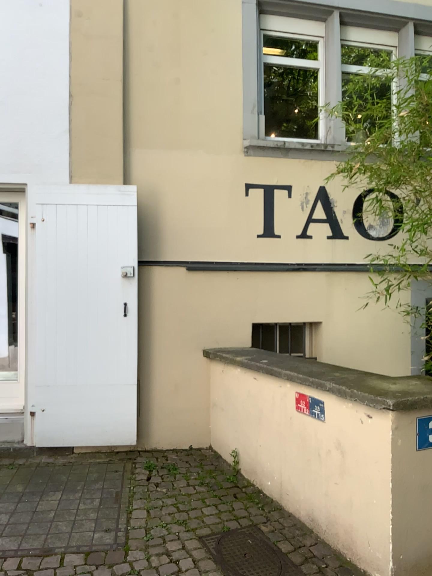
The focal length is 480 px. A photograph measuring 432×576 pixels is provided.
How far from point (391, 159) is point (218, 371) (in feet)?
6.84

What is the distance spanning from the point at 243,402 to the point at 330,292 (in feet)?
4.67

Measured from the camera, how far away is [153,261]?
13.3 feet

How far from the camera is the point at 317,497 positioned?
272 cm

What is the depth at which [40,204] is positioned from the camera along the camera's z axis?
3785 mm

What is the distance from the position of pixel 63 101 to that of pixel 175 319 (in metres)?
1.99

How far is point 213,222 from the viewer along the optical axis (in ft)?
13.9

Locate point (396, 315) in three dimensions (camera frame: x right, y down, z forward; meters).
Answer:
(1.67, 0.27, 4.47)

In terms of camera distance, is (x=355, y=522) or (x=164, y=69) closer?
(x=355, y=522)

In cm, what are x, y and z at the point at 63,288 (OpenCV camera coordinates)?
(-121, 1, 377)

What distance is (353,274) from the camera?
444cm

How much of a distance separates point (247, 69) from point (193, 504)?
12.0 ft

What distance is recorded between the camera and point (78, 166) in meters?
3.87

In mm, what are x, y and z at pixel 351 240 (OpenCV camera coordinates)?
(1255, -426, 4492)

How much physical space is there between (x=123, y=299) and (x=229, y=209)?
4.12 ft

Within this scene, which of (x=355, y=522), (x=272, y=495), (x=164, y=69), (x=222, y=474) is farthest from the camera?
(x=164, y=69)

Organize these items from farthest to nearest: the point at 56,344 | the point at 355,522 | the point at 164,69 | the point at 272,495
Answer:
the point at 164,69
the point at 56,344
the point at 272,495
the point at 355,522

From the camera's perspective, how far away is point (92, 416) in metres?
3.79

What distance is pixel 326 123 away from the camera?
4.59 metres

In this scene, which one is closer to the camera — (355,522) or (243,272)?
(355,522)

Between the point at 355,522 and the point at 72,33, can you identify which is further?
the point at 72,33

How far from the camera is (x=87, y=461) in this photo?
3.70 metres

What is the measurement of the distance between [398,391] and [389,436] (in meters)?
0.22
